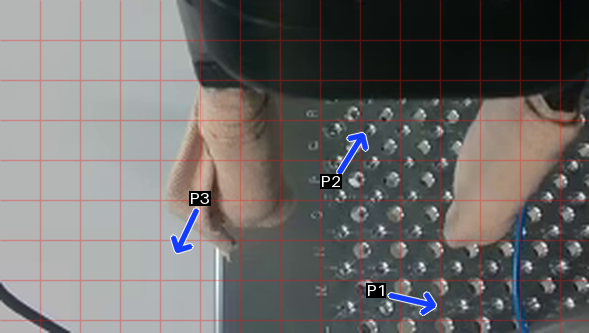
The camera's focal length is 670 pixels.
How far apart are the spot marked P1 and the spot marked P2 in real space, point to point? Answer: about 3.9 in
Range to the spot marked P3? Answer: about 13.8 in
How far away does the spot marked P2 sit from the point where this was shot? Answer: about 14.7 in
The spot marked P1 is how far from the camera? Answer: about 13.5 in
